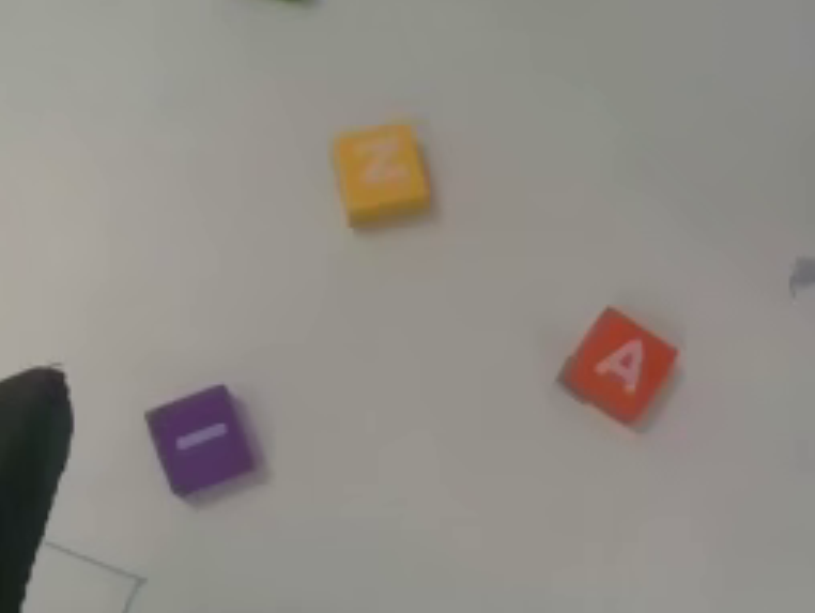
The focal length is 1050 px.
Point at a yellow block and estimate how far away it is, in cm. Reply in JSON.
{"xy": [380, 171], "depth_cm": 37.0}
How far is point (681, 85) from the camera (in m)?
0.397
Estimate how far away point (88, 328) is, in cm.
37.4
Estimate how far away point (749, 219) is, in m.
0.390
